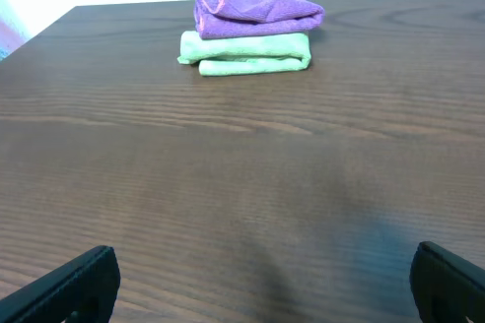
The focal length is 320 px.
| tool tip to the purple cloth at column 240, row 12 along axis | 0.327 m |
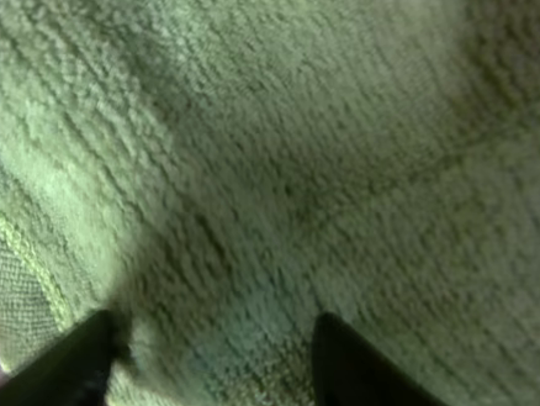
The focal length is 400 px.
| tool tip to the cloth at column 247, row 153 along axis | 0.016 m |
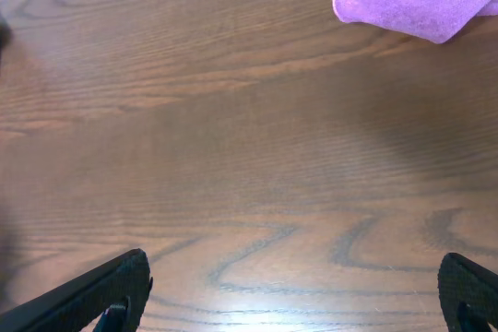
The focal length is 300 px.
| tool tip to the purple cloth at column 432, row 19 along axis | 0.250 m |
